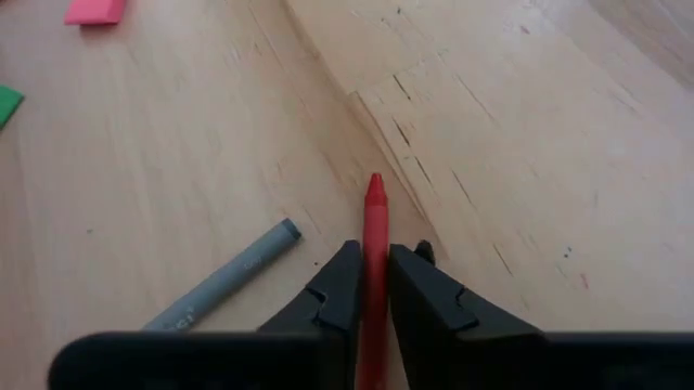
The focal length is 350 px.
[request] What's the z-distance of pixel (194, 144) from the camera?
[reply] 11.9cm
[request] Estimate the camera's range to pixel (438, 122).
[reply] 11.8cm
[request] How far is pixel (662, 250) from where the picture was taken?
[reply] 9.9cm
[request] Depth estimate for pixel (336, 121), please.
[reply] 12.0cm
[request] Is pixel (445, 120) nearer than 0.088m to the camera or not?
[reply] no
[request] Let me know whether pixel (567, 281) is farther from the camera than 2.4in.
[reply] yes
